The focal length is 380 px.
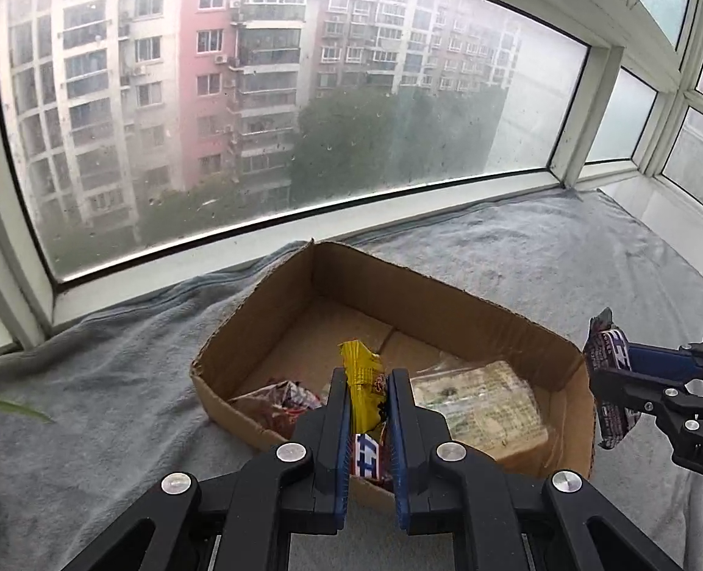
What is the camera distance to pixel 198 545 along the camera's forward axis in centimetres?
6.2

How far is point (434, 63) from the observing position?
1.220 ft

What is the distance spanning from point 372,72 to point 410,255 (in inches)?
8.16

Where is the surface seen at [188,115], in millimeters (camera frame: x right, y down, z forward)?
(-140, -143, 274)

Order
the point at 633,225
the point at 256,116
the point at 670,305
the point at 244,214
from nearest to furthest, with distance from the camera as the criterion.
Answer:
the point at 256,116
the point at 244,214
the point at 670,305
the point at 633,225

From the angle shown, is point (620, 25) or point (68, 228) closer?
point (68, 228)

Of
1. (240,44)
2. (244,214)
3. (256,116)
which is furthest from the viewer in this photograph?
(244,214)

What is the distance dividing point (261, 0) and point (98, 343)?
32.0 centimetres

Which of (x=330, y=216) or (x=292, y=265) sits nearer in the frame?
(x=292, y=265)

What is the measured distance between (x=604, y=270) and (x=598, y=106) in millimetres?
341

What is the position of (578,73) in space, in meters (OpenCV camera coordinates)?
(0.416, -0.395, 0.519)

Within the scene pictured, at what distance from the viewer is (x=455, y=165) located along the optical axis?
510 mm

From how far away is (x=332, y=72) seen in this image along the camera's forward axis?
32.1 cm

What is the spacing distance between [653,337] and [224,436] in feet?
1.62

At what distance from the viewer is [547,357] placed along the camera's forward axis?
0.904 feet

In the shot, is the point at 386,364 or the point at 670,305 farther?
the point at 670,305

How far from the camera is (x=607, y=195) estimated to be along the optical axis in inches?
27.47

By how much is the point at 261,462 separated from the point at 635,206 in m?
0.96

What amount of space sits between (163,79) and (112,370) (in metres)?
0.24

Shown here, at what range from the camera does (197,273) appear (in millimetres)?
336

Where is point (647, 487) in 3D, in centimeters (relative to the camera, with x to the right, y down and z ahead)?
(25.9, 18.1, 21.9)

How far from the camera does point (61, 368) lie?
0.25 meters

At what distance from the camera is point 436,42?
1.153ft
